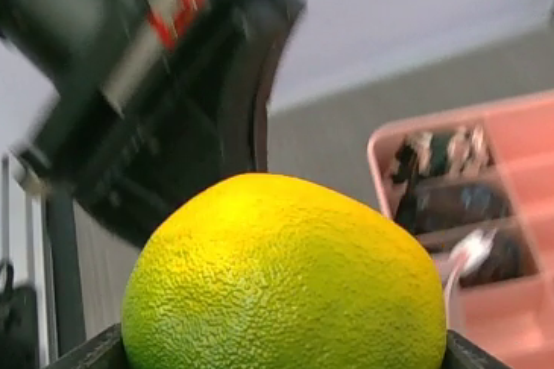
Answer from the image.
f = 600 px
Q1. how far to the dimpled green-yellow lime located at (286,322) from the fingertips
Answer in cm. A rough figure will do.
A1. Roughly 4 centimeters.

